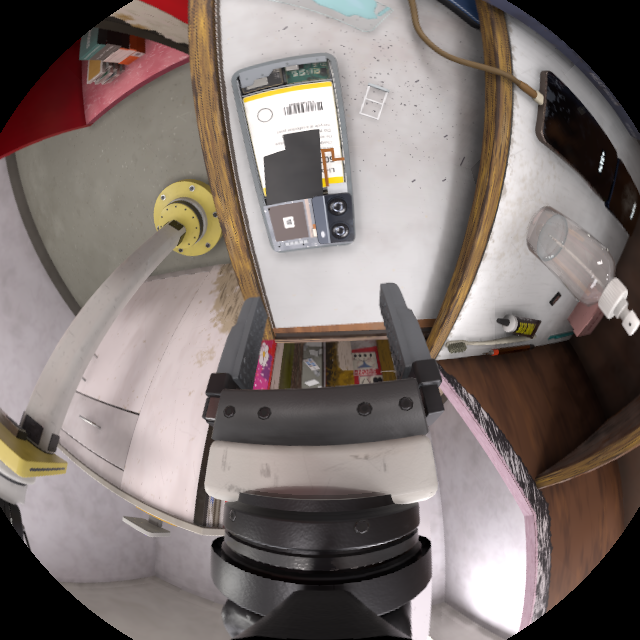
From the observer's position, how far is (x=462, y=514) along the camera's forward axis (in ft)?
3.932

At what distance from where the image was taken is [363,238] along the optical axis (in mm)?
187

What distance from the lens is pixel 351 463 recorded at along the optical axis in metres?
0.051

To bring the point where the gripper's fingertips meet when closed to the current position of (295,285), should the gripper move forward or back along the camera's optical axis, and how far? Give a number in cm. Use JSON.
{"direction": "forward", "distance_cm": 9.6}

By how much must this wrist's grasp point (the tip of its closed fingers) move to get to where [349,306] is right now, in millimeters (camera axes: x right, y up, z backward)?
(32, 3, -116)

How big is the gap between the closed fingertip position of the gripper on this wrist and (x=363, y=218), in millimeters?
94

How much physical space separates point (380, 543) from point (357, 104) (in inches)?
8.53

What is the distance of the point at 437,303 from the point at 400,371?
0.625 ft

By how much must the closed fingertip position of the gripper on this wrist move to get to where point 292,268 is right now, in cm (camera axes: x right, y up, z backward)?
(-2.7, 3.8, -8.1)

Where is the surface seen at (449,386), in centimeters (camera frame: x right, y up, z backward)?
(16.1, -8.2, -23.6)

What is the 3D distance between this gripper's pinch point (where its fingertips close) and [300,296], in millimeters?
109

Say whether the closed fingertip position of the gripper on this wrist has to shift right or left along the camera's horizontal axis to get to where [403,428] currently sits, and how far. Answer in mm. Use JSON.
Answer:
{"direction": "right", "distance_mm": 24}

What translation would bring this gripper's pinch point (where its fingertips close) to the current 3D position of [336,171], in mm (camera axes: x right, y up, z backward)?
(12, 98, -9)

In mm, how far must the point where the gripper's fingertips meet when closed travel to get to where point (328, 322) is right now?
136

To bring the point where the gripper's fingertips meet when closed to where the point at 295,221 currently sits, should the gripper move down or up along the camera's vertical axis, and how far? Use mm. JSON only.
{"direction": "up", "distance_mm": 68}

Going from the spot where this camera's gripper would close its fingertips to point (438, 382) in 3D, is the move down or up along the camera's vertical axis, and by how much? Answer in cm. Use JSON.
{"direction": "down", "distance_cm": 3.5}

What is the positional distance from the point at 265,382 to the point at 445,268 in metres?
0.627

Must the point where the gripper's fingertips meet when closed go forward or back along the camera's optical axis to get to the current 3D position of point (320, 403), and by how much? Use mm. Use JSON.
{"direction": "back", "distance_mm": 64}

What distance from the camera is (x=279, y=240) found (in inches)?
7.11

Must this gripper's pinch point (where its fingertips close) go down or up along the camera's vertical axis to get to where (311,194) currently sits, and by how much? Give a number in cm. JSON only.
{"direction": "up", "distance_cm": 8.4}
